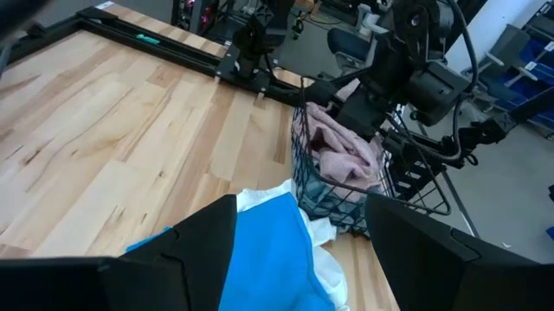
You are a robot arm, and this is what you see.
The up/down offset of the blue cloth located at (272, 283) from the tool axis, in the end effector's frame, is sixteen centimetres down.
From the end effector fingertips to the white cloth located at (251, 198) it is twenty-nine centimetres.
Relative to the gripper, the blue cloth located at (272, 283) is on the left.
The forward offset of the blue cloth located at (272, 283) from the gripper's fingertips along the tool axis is thirteen centimetres.
